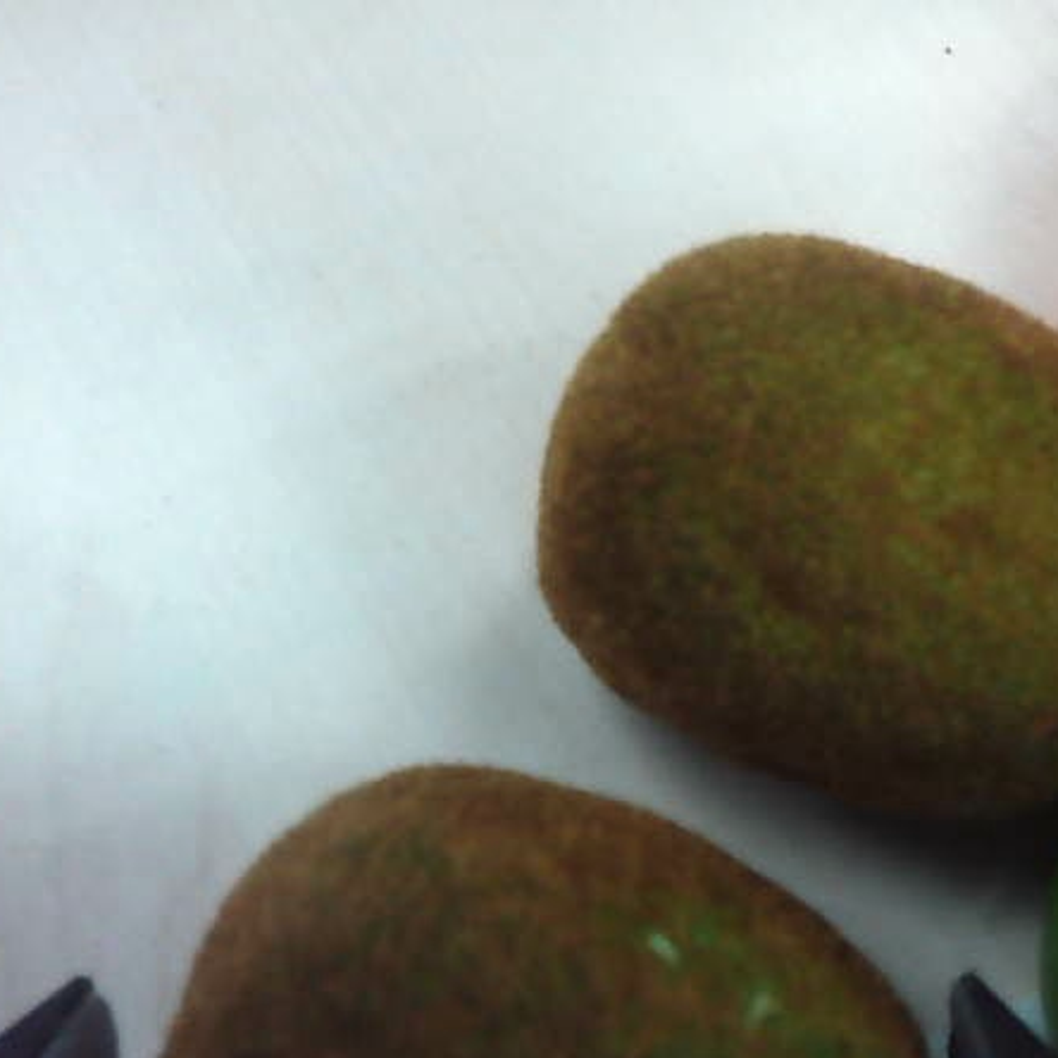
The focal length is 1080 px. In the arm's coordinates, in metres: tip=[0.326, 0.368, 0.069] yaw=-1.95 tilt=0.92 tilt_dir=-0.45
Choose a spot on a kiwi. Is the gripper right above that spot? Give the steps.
Kiwi: pixel (878, 534)
Going straight down, the gripper lands at: (527, 990)
Offset right in the picture ≈ 0.029 m
Offset up in the picture ≈ 0.038 m
Picture right, in the arm's axes = (cos(yaw), sin(yaw)) = (cos(-1.95), sin(-1.95)) = (-0.370, -0.929)
Picture up, in the arm's axes = (-sin(yaw), cos(yaw)) = (0.929, -0.370)
Move = offset right × picture right + offset up × picture up = 0.029 × (-0.370, -0.929) + 0.038 × (0.929, -0.370) = (0.025, -0.041) m
Goal = tip + move = (0.326, 0.368) + (0.025, -0.041) = (0.351, 0.327) m
Distance to move = √(0.025² + (-0.041)²) = 0.048 m
Lined up (within 0.02 m)? 0.048 ≥ 0.02, so no
